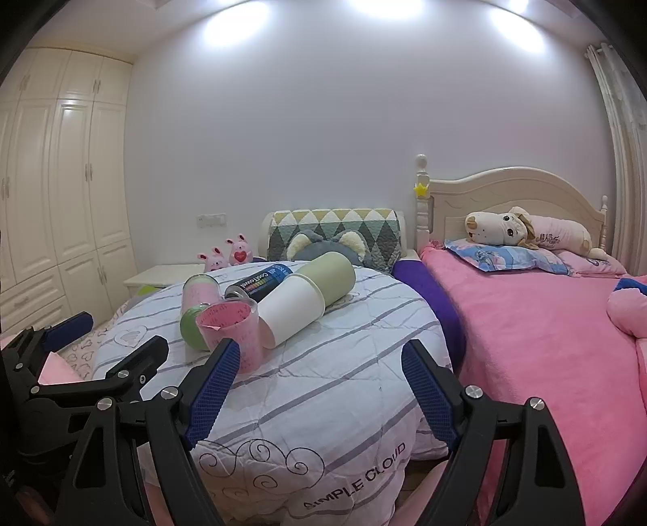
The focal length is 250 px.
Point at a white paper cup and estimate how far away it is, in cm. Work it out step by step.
Location: (295, 304)
Edges: (272, 290), (299, 330)
Apparent size = √((299 - 272)² + (330 - 290)²) = 48 px
Real size ≈ 5.9 cm
Depth = focal length × real size / apparent size = 250 × 5.9 / 48 = 30.7 cm
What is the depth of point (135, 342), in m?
0.285
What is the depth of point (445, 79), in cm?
94.4
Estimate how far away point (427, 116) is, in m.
1.060
